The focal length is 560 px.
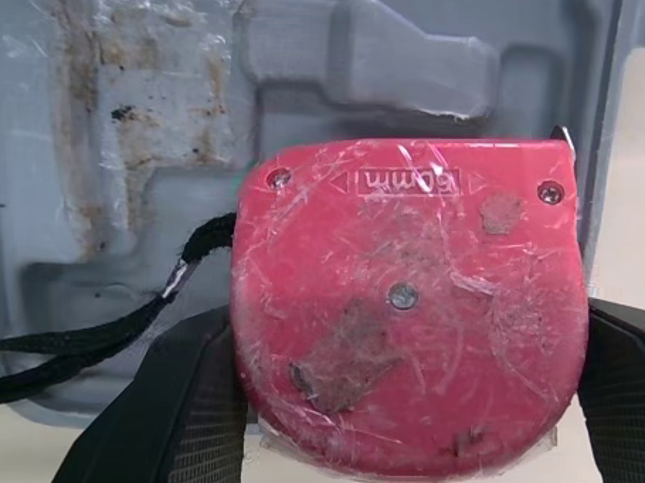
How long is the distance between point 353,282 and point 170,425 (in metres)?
0.035

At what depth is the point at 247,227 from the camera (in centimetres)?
9.2

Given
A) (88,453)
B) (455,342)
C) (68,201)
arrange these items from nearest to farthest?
(88,453)
(455,342)
(68,201)

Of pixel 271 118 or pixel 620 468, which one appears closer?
pixel 620 468

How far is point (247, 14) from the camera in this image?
0.108 metres

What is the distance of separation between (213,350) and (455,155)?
0.165 ft

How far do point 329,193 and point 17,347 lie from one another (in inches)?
2.69

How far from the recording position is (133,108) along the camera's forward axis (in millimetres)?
111

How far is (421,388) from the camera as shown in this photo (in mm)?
83

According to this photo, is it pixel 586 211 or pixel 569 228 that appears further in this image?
pixel 586 211

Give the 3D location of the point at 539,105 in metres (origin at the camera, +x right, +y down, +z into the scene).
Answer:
(0.048, -0.030, 0.122)

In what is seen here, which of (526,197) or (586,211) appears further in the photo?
(586,211)

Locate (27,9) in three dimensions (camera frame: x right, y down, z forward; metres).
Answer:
(-0.050, -0.039, 0.098)

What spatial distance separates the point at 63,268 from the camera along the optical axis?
0.116m

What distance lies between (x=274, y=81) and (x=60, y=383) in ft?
0.247

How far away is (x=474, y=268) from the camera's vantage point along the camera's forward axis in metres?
0.087

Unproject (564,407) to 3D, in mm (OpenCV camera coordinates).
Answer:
(37, 25, 82)

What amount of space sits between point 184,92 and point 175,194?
0.021m

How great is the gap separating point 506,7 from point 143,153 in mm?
82

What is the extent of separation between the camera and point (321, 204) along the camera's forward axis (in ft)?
0.300

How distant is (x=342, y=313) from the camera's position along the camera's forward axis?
0.086m

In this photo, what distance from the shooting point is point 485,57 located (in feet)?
0.355

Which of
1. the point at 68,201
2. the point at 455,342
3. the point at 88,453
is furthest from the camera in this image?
the point at 68,201
